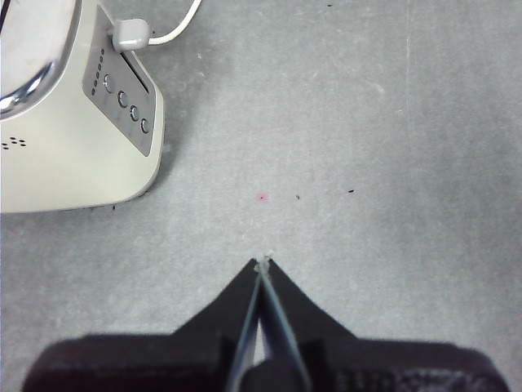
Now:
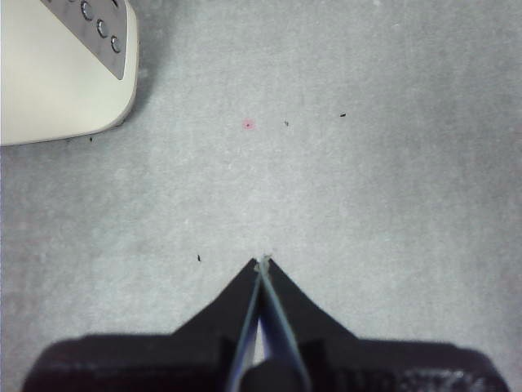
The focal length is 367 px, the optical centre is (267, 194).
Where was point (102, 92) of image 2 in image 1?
[129, 168]
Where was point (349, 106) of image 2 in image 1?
[357, 183]
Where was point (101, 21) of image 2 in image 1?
[134, 107]
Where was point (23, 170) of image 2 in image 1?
[47, 235]
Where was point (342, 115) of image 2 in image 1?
[351, 191]
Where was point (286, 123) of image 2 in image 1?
[297, 197]
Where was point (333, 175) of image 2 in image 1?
[342, 248]
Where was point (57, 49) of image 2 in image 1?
[95, 133]
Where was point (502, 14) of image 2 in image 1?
[498, 102]
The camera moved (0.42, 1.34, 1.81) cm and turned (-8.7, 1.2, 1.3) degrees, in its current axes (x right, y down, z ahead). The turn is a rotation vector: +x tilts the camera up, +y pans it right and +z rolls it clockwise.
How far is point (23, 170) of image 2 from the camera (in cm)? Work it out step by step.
Match in image 1: (47, 235)
Lens distortion: small
Corrected for the turn = (47, 235) rotated by (8.7, -1.2, -1.3) degrees = (38, 184)
Disparity in x = 38 − 23 = 15 px
Pixels from centre = 38 − 267 = -229 px
Depth = (focal length × move right − pixels from centre × move ahead) ÷ disparity = (367 × 0.42 − (-229) × 1.81) ÷ 15 = (154.14 − (-414.49)) ÷ 15 = 568.63 ÷ 15 = 37.9 cm
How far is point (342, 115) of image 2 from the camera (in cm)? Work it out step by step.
Match in image 1: (351, 191)
Lens distortion: small
Corrected for the turn = (351, 191) rotated by (8.7, -1.2, -1.3) degrees = (343, 133)
Disparity in y = 133 − 115 = 18 px
Pixels from centre = 133 − 194 = -61 px
Depth = (focal length × move down − pixels from centre × move ahead) ÷ disparity = (367 × 1.34 − (-61) × 1.81) ÷ 18 = (491.78 − (-110.41)) ÷ 18 = 602.19 ÷ 18 = 33.5 cm
